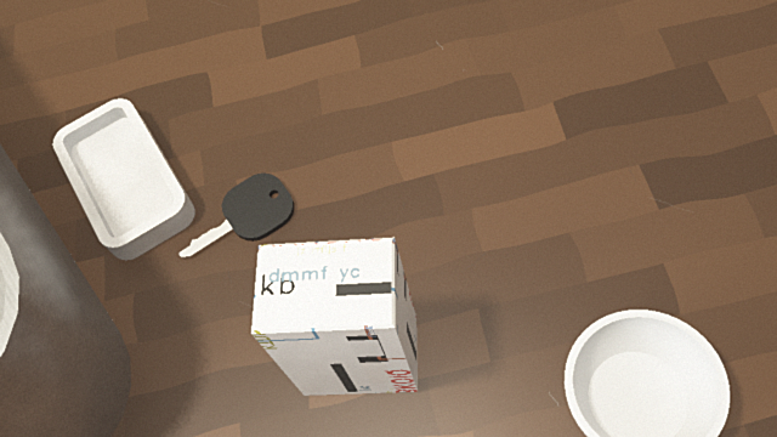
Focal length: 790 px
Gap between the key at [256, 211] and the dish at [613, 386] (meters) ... 0.124 metres
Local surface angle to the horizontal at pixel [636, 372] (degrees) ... 0 deg
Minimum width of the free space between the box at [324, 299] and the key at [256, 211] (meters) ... 0.042 metres
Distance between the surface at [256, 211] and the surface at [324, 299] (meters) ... 0.104 metres
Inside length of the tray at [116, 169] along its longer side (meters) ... 0.061 metres
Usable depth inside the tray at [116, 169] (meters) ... 0.008 metres
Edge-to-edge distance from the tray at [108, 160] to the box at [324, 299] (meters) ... 0.069 metres
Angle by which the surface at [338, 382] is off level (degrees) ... 90 deg
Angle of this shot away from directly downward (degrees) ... 28 deg
